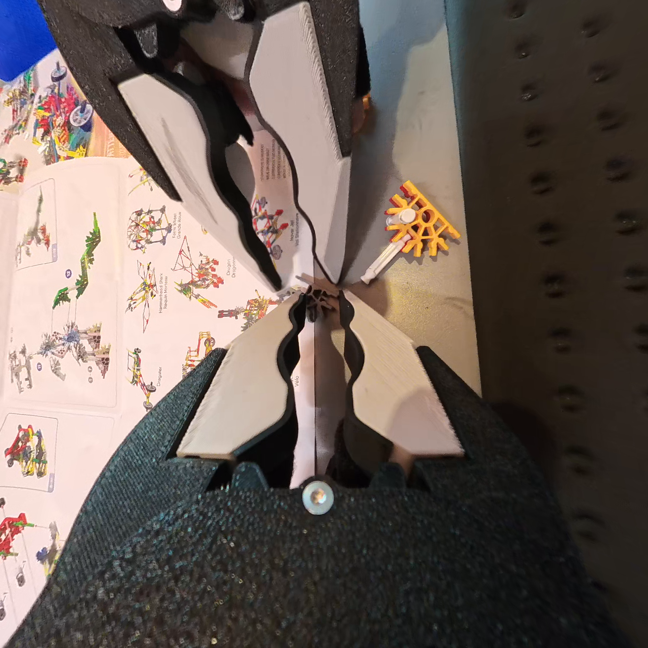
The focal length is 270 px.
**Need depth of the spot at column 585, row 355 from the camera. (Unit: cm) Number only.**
10.1

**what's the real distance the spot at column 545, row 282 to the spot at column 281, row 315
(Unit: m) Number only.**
0.107

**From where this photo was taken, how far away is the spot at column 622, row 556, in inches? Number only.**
3.6

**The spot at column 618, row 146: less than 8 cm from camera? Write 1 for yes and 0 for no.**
0

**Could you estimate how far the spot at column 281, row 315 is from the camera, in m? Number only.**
0.113

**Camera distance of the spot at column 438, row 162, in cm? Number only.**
14.7

